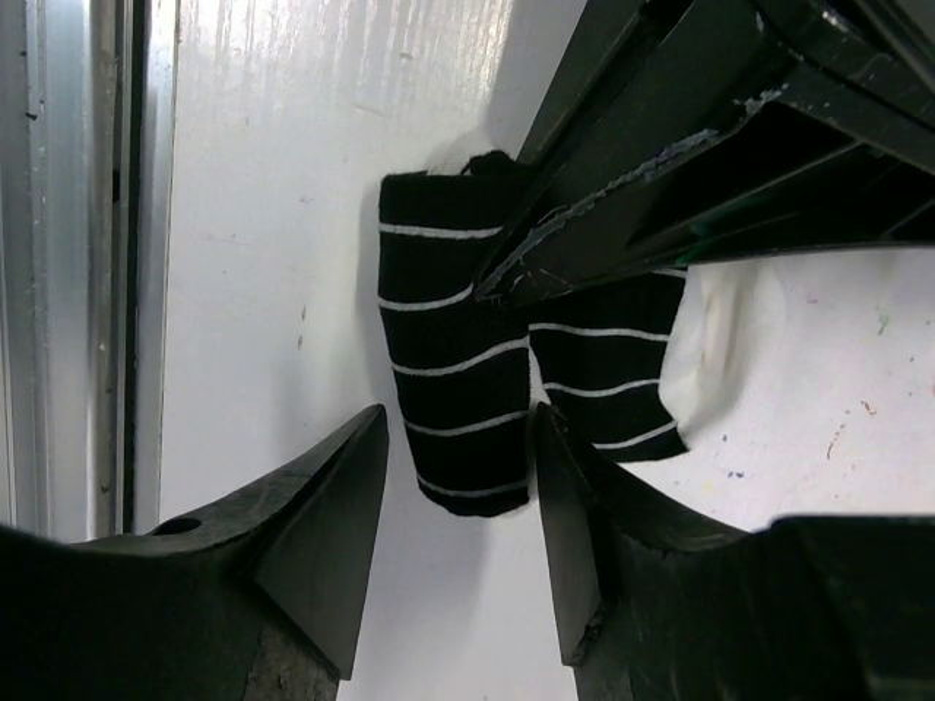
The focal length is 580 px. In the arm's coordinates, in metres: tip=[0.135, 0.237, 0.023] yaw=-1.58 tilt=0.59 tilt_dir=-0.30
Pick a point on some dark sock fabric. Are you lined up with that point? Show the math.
Dark sock fabric: at (459, 349)
Where the gripper would land: (458, 418)
Offset right in the picture ≈ -0.001 m
Offset up in the picture ≈ 0.023 m
Picture right, in the arm's axes = (cos(yaw), sin(yaw)) = (cos(-1.58), sin(-1.58)) = (-0.009, -1.000)
Picture up, in the arm's axes = (-sin(yaw), cos(yaw)) = (1.000, -0.009)
Move = offset right × picture right + offset up × picture up = -0.001 × (-0.009, -1.000) + 0.023 × (1.000, -0.009) = (0.023, 0.001) m
Target = tip + move = (0.135, 0.237) + (0.023, 0.001) = (0.158, 0.238) m
Distance to move = √(0.023² + 0.001²) = 0.023 m
Lined up (within 0.02 m)? 0.023 ≥ 0.02, so no
